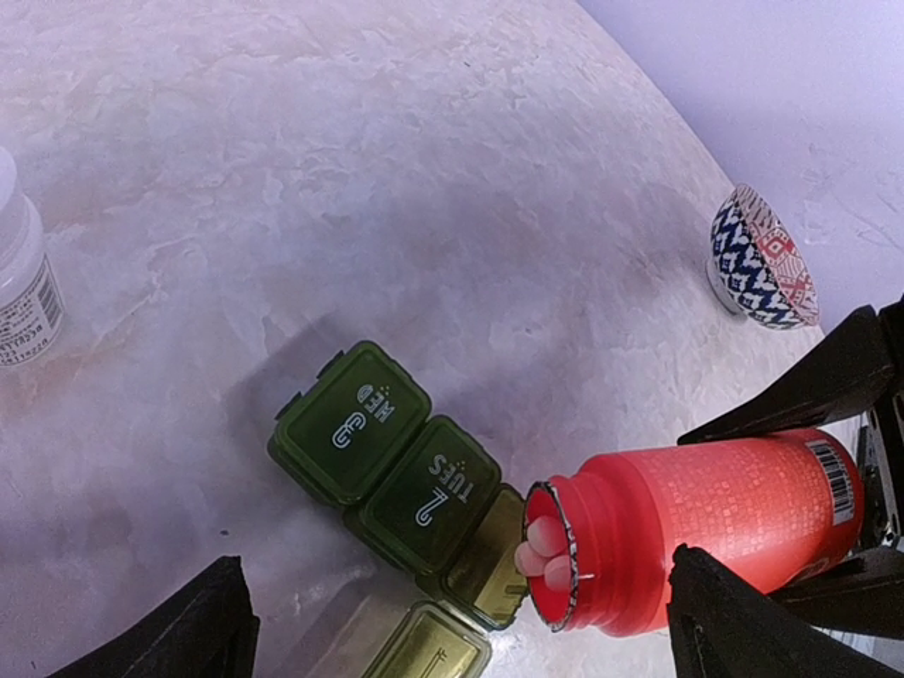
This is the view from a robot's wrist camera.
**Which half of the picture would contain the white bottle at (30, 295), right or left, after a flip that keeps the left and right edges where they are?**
left

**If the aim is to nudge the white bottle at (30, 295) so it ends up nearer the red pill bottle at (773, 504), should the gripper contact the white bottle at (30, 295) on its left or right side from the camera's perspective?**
left

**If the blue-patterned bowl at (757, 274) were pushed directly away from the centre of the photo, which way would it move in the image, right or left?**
right

